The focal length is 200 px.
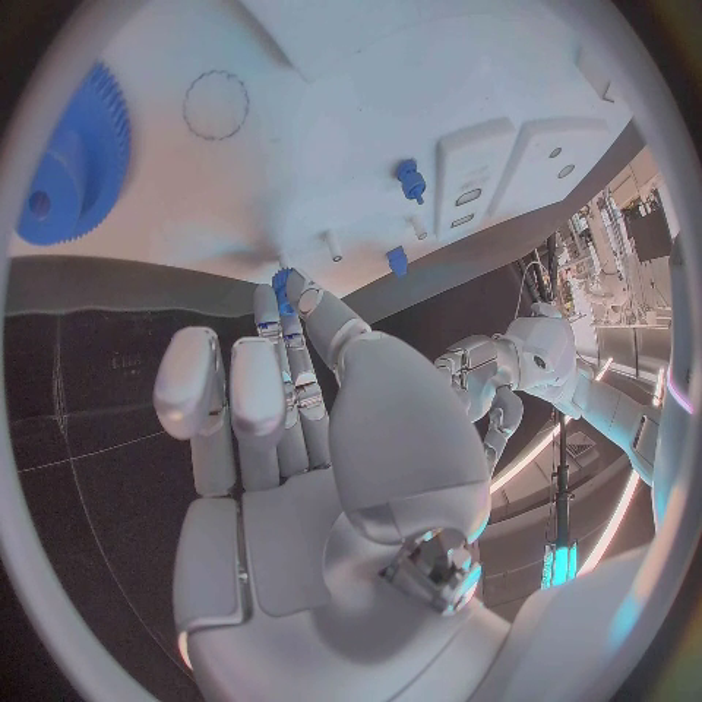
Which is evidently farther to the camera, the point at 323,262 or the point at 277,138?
the point at 323,262

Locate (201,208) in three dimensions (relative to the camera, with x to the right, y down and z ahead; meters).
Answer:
(-0.071, -0.056, 0.073)

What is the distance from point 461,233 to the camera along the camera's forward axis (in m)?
0.19

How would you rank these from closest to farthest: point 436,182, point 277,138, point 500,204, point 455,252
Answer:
point 277,138
point 436,182
point 500,204
point 455,252

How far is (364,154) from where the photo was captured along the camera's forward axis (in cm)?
8.3

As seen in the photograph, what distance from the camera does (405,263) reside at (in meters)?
0.20

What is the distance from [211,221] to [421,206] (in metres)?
0.15

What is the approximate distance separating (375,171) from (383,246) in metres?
0.10

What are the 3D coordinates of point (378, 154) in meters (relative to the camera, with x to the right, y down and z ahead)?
(0.018, -0.083, 0.084)

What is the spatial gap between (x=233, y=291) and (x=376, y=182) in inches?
5.48

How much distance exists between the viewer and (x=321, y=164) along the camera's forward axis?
0.268ft

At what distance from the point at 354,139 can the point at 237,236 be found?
80 millimetres

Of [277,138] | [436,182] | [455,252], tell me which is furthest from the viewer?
[455,252]

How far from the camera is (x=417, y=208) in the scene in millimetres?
141

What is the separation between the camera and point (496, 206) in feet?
0.46

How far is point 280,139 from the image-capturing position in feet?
0.20

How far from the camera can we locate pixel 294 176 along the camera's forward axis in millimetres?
83

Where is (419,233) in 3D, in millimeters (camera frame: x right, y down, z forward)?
(66, -82, 154)

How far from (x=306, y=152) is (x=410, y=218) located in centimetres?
11.3

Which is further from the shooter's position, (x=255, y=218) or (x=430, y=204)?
(x=430, y=204)

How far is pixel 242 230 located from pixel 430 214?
0.15 meters

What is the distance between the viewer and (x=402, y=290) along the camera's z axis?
1.297 ft
